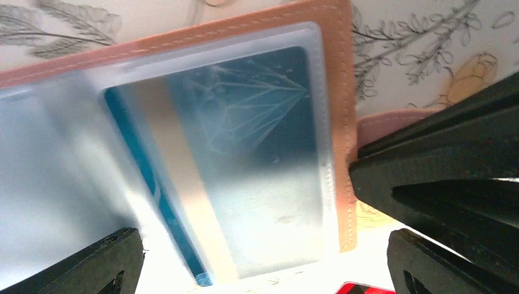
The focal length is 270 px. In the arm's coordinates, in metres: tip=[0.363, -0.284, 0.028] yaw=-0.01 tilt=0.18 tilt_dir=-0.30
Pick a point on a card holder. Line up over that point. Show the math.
Card holder: pixel (224, 94)
Where the gripper would land: (261, 223)
Error right in the image ~ -0.010 m
Error up in the image ~ 0.052 m
Image right, in the arm's axes = (cos(yaw), sin(yaw)) = (cos(-0.01), sin(-0.01)) = (1.000, -0.010)
Image up, in the arm's axes = (-sin(yaw), cos(yaw)) = (0.010, 1.000)
Move = error right * image right + error up * image up = -0.010 * (1.000, -0.010) + 0.052 * (0.010, 1.000) = (-0.009, 0.052) m
New position = tip + move = (0.363, -0.284) + (-0.009, 0.052) = (0.354, -0.232) m
Length of the move = sqrt((-0.009)**2 + 0.052**2) = 0.053 m
Lined up before moving (within 0.02 m)? 0.053 >= 0.02, so no
